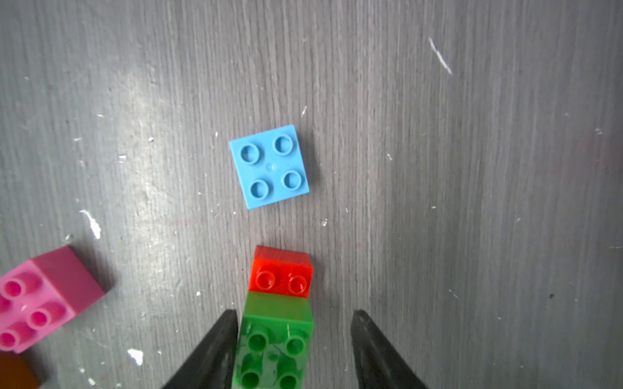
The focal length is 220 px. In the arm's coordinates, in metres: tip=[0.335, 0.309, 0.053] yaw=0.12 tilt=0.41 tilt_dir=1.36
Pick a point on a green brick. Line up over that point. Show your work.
Green brick: pixel (274, 340)
Spot straight below the gripper: (304, 320)
Gap right in the image ≈ -0.013 m
Gap up in the image ≈ -0.006 m
Image right, in the arm's axes = (cos(yaw), sin(yaw)) = (cos(0.12), sin(0.12)) = (0.993, 0.120)
Image up, in the arm's axes = (-sin(yaw), cos(yaw)) = (-0.120, 0.993)
Move = gap right * image right + gap up * image up = -0.013 * (0.993, 0.120) + (-0.006) * (-0.120, 0.993) = (-0.012, -0.008) m
New position = tip + move = (0.335, 0.309) + (-0.012, -0.008) = (0.323, 0.301) m
Length of the move = sqrt((-0.012)^2 + (-0.008)^2) = 0.014 m
Lined up to begin with (within 0.02 m)? 0.014 < 0.02, so yes
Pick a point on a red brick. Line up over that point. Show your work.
Red brick: pixel (280, 276)
Spot straight below the gripper: (304, 320)
Gap right in the image ≈ -0.011 m
Gap up in the image ≈ 0.012 m
Image right, in the arm's axes = (cos(yaw), sin(yaw)) = (cos(0.12), sin(0.12)) = (0.993, 0.120)
Image up, in the arm's axes = (-sin(yaw), cos(yaw)) = (-0.120, 0.993)
Move = gap right * image right + gap up * image up = -0.011 * (0.993, 0.120) + 0.012 * (-0.120, 0.993) = (-0.012, 0.011) m
New position = tip + move = (0.335, 0.309) + (-0.012, 0.011) = (0.323, 0.320) m
Length of the move = sqrt((-0.012)^2 + 0.011^2) = 0.016 m
Lined up to begin with (within 0.02 m)? 0.016 < 0.02, so yes
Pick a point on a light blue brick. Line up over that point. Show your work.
Light blue brick: pixel (268, 166)
Spot straight below the gripper: (304, 320)
Gap right in the image ≈ -0.016 m
Gap up in the image ≈ 0.062 m
Image right, in the arm's axes = (cos(yaw), sin(yaw)) = (cos(0.12), sin(0.12)) = (0.993, 0.120)
Image up, in the arm's axes = (-sin(yaw), cos(yaw)) = (-0.120, 0.993)
Move = gap right * image right + gap up * image up = -0.016 * (0.993, 0.120) + 0.062 * (-0.120, 0.993) = (-0.023, 0.060) m
New position = tip + move = (0.335, 0.309) + (-0.023, 0.060) = (0.312, 0.369) m
Length of the move = sqrt((-0.023)^2 + 0.060^2) = 0.064 m
Lined up to begin with (within 0.02 m)? 0.064 >= 0.02, so no
